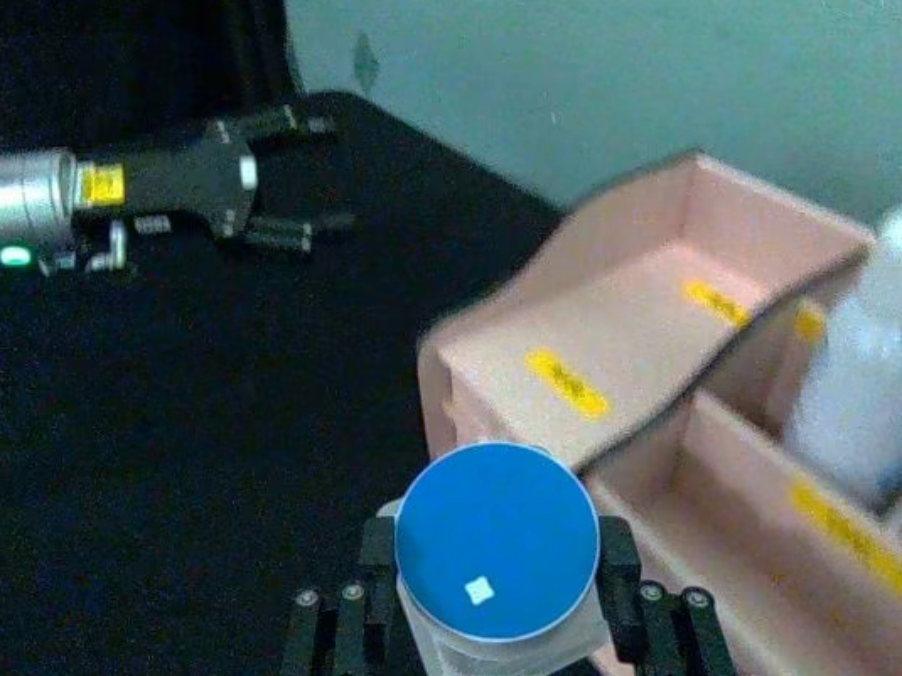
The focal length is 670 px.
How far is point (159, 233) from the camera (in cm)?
37.6
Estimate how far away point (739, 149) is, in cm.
43.3
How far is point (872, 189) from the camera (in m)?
0.374
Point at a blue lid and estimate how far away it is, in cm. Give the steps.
Position in the image: (494, 525)
Opposite edges: (395, 542), (597, 542)
Apparent size = 597 - 395 = 202 px
Real size ~ 4.6 cm
Depth = focal length * real size / apparent size = 670 * 4.6 / 202 = 15.3 cm
